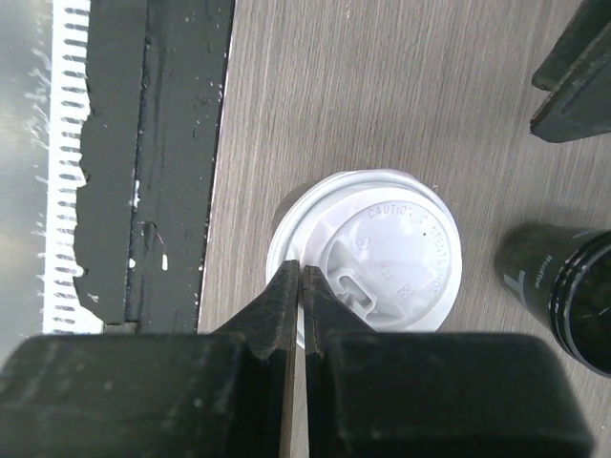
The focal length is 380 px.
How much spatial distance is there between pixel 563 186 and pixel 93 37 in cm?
38.1

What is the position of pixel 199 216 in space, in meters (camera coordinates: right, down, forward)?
(-0.087, -0.010, 0.300)

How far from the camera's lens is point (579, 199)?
30.2cm

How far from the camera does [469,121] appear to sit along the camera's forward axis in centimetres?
29.0

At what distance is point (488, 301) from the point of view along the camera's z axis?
0.32 metres

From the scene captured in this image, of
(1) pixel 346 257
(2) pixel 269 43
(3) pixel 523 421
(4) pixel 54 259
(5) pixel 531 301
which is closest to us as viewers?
(3) pixel 523 421

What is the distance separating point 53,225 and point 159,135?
0.11 metres

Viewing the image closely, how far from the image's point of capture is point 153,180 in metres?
0.29

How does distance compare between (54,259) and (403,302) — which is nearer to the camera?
(403,302)

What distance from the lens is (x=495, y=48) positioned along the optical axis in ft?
0.92

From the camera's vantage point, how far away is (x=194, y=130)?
0.29 m

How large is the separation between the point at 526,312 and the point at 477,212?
3.97 inches

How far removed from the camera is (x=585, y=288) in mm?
232

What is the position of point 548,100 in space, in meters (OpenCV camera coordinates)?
(0.092, -0.049, 0.140)

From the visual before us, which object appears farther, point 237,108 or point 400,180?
point 237,108

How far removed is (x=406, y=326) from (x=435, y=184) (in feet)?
0.54

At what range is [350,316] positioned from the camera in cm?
9.1

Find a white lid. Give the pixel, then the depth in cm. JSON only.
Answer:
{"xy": [382, 248], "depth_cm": 15.7}
